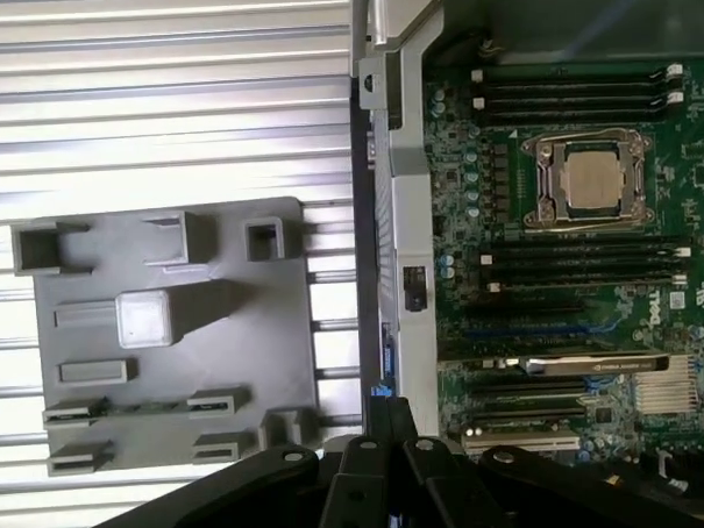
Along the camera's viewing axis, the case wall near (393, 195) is 0.201 m out.
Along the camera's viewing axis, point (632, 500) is 0.084 m out.
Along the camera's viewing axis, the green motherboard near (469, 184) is 0.351 m out.
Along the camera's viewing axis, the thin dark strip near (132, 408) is 0.363 m out.
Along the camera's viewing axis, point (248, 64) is 0.372 m out.
